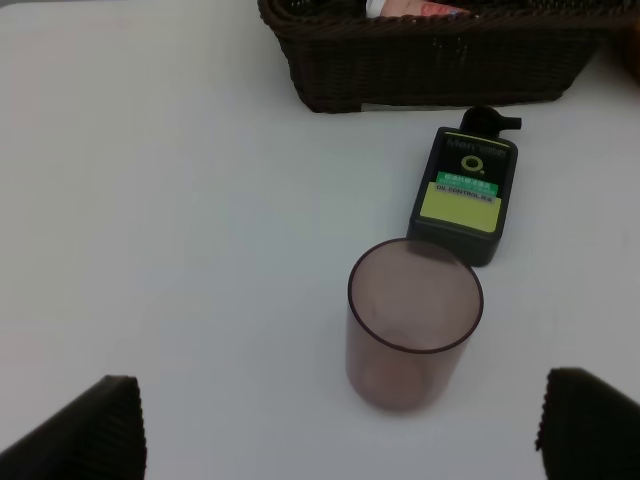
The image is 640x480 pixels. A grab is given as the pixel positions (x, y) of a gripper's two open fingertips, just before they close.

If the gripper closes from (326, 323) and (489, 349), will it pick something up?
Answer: Yes

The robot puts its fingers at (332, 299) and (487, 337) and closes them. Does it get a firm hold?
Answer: Yes

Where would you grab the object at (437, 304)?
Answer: [[329, 295], [491, 342]]

